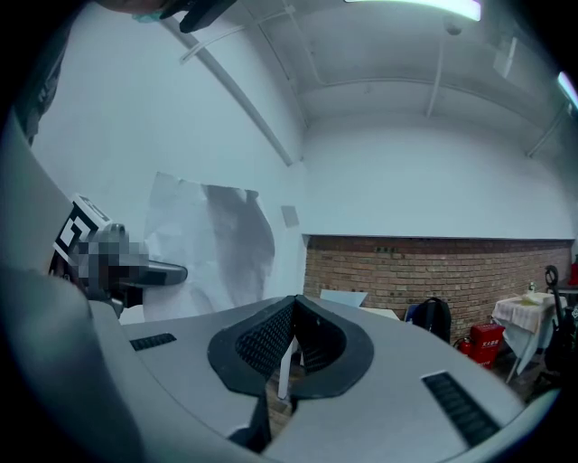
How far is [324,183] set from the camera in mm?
1418

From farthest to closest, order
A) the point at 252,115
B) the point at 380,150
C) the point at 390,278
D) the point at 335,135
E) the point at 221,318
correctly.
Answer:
the point at 335,135 → the point at 380,150 → the point at 390,278 → the point at 252,115 → the point at 221,318

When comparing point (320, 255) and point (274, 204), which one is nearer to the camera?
point (274, 204)

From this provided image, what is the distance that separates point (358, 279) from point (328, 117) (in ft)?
7.400

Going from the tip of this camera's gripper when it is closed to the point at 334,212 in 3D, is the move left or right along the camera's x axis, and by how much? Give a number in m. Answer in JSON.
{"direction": "right", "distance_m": 0.430}

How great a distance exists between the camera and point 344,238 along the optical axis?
1333mm

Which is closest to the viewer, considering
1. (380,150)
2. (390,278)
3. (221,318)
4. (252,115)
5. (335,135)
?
(221,318)

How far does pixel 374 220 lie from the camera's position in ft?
3.637

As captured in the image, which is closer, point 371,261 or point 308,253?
point 371,261

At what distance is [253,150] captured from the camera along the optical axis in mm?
959

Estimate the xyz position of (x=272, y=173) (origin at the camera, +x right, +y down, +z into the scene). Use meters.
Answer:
(-0.172, -0.532, 1.183)

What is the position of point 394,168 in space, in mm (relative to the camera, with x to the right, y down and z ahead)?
(1049, -639, 1122)

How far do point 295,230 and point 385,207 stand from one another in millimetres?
878

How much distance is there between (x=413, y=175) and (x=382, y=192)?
1.281ft

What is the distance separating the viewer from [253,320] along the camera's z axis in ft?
0.223

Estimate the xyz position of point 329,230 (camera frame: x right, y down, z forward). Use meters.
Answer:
(0.361, -0.012, 1.267)

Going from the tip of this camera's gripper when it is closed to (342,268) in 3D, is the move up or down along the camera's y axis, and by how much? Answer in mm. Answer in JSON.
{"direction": "down", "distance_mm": 307}

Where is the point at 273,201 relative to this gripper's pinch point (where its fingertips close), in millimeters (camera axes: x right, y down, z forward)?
(-155, -327, 1103)

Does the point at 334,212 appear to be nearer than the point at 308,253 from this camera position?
Yes

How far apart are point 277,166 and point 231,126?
1.905 feet

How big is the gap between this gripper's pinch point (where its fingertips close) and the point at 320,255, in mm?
1342

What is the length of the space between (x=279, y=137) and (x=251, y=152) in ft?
1.300

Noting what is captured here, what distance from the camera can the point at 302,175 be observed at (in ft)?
4.621

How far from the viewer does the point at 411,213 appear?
0.970 metres

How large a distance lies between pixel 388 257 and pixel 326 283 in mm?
650

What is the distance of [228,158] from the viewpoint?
77.4 centimetres

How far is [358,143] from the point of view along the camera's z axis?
136.4cm
